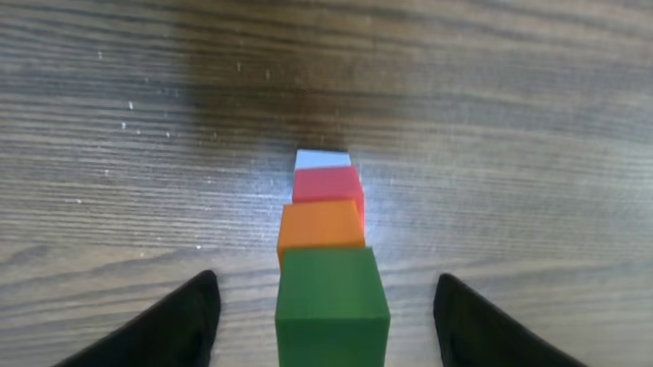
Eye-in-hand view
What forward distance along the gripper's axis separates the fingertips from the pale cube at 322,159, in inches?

3.0in

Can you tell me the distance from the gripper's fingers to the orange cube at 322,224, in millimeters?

20mm

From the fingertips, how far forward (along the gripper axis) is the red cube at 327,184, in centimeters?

4.1cm

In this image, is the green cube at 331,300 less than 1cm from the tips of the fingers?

no

